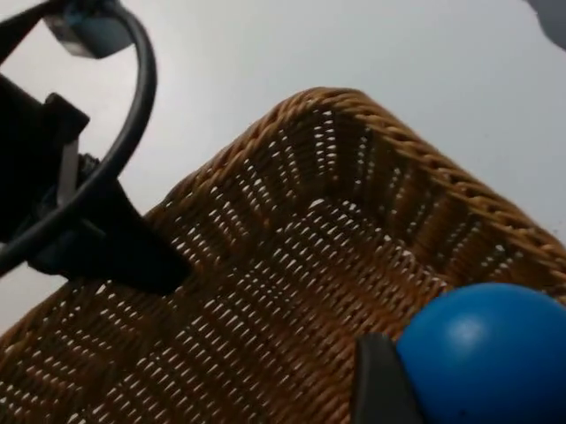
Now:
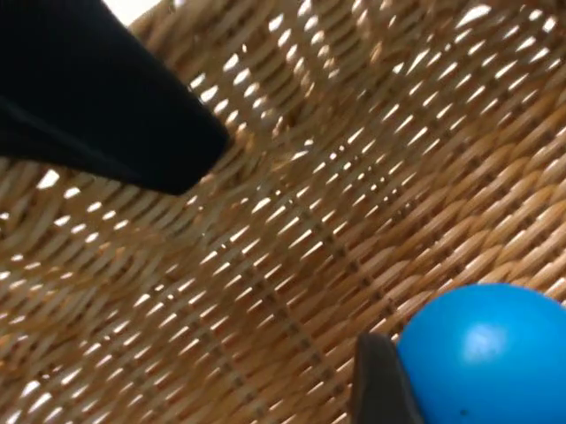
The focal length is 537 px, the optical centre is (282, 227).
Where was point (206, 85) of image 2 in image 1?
[180, 241]
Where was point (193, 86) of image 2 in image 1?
[173, 242]
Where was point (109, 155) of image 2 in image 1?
[133, 277]
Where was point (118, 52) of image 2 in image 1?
[141, 233]
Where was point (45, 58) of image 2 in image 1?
[113, 237]
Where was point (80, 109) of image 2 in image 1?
[123, 257]
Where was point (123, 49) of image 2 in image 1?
[143, 232]
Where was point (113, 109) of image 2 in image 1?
[137, 256]
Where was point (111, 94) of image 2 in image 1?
[137, 250]
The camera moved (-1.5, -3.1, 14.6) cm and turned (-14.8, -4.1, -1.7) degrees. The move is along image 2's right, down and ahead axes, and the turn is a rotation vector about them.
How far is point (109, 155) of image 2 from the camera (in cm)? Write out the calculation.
Same point in image 1: (133, 277)
Lens distortion: small
Corrected for the turn = (133, 277) rotated by (14.8, 4.1, 1.7) degrees = (173, 134)
Parallax in x = 173 − 109 = 64 px
Pixels from centre = 173 − 282 = -109 px
Depth = (focal length × move right − pixels from centre × move ahead) ÷ parallax = (537 × (-1.5) − (-109) × 14.6) ÷ 64 = (-805.5 − (-1591.4)) ÷ 64 = 785.9 ÷ 64 = 12.3 cm
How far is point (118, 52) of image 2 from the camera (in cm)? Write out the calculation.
Same point in image 1: (141, 233)
Lens distortion: small
Corrected for the turn = (141, 233) rotated by (14.8, 4.1, 1.7) degrees = (180, 89)
Parallax in x = 180 − 118 = 62 px
Pixels from centre = 180 − 282 = -102 px
Depth = (focal length × move right − pixels from centre × move ahead) ÷ parallax = (537 × (-1.5) − (-102) × 14.6) ÷ 62 = (-805.5 − (-1489.2)) ÷ 62 = 683.7 ÷ 62 = 11.0 cm
